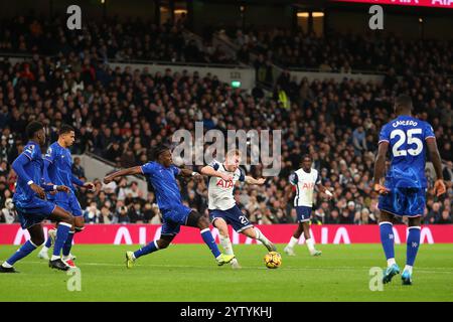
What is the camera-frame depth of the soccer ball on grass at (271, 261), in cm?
1742.2
